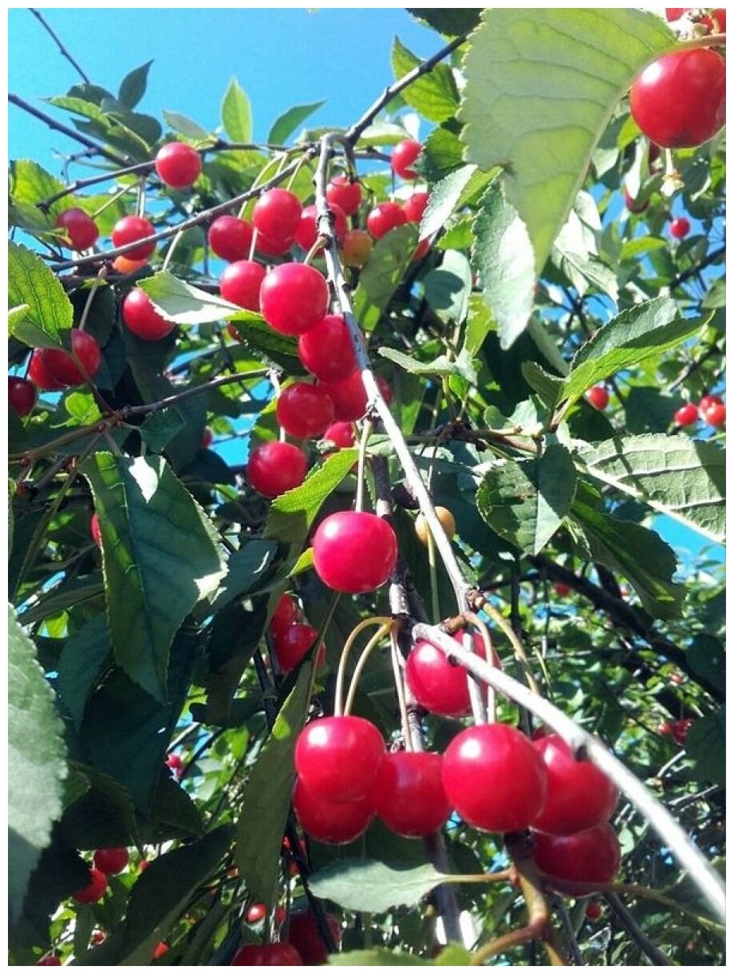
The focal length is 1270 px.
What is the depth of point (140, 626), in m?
0.294
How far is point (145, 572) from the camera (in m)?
0.303
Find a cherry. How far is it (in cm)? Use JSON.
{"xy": [495, 778], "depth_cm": 20.7}
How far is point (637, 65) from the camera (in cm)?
26.0
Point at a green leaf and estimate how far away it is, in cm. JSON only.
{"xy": [30, 764], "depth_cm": 22.8}
